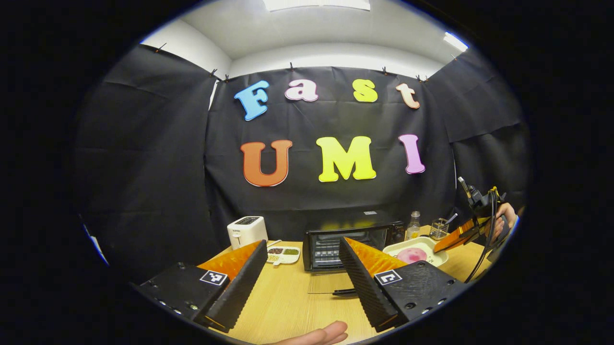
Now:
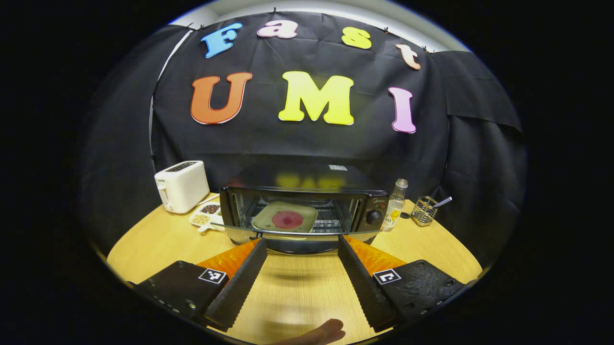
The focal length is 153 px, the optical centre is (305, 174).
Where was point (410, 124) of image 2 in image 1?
[420, 164]
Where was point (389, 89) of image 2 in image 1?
[399, 138]
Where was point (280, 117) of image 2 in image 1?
[320, 179]
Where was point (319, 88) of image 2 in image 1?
[346, 150]
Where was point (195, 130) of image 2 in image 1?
[250, 190]
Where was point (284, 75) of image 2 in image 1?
[317, 142]
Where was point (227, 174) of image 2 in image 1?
[281, 227]
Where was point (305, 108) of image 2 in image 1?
[338, 170]
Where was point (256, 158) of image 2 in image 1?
[306, 212]
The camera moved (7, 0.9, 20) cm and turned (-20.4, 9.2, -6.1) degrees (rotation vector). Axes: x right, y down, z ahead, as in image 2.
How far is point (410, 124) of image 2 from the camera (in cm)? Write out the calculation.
Match in image 1: (420, 164)
Lens distortion: too large to triangulate
Depth ≈ 60.5 cm
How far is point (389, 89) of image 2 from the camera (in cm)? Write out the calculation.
Match in image 1: (399, 138)
Lens distortion: too large to triangulate
Depth ≈ 55.1 cm
